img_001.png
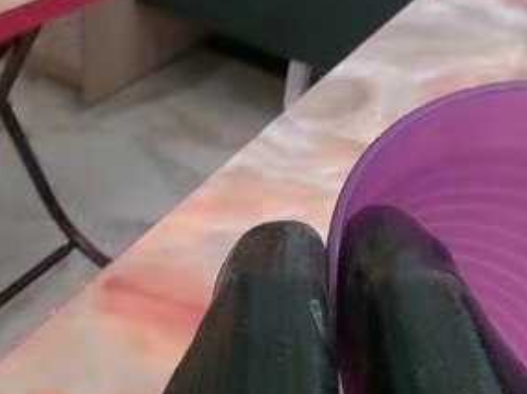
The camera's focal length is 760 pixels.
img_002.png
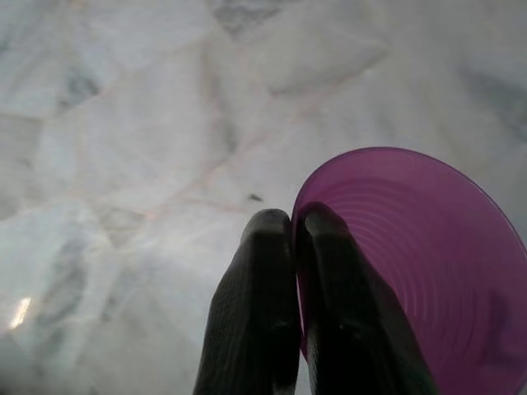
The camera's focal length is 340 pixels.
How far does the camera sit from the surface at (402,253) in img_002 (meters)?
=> 0.136m
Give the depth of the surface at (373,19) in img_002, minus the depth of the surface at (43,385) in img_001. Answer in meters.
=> 0.533m
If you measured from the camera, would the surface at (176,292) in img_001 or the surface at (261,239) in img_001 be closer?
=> the surface at (261,239) in img_001
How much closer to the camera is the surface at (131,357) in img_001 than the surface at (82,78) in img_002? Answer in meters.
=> 0.557m
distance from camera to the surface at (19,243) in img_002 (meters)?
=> 0.827m
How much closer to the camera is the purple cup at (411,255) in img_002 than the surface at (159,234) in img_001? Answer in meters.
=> 0.169m
